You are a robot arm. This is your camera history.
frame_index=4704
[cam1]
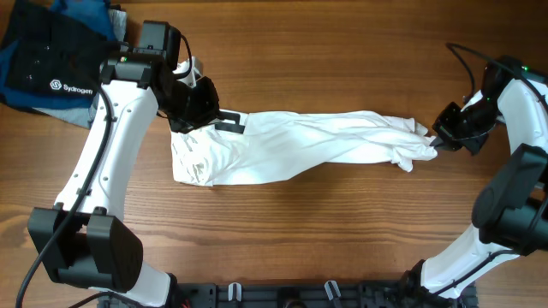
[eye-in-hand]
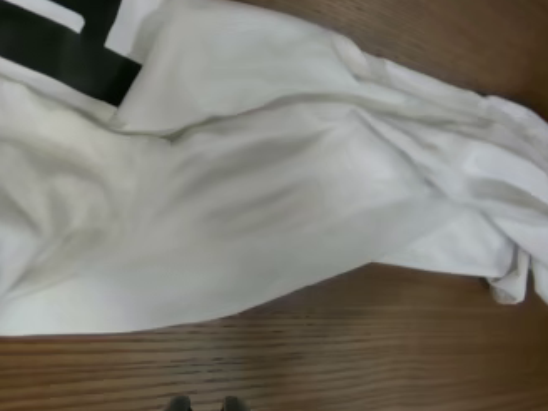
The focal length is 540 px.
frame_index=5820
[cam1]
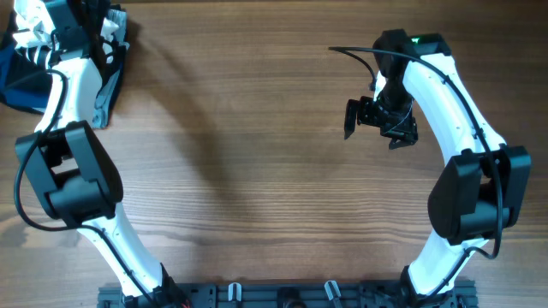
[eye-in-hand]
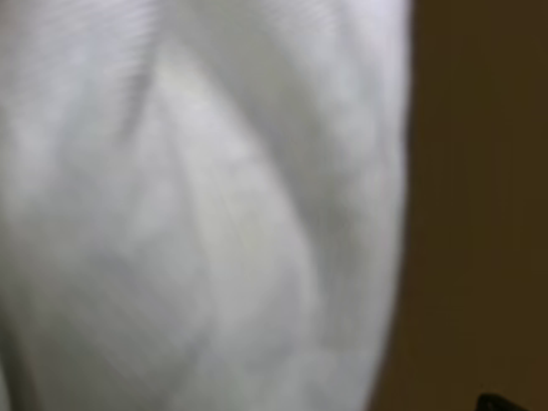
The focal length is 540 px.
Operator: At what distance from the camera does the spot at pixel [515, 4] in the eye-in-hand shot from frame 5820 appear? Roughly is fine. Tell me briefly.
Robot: About 22 centimetres.
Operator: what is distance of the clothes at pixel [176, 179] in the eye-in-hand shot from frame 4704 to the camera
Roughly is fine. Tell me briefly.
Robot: Its depth is about 25 centimetres.
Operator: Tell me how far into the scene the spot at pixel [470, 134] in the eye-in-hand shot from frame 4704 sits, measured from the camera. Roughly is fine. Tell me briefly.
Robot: Close to 36 centimetres.
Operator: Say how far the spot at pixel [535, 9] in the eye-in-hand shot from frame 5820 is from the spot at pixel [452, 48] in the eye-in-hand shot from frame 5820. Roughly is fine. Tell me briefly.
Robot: My estimate is 3 centimetres.
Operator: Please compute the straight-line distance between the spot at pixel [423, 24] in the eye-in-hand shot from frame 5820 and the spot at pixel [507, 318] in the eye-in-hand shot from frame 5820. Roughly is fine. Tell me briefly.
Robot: It's about 12 centimetres.
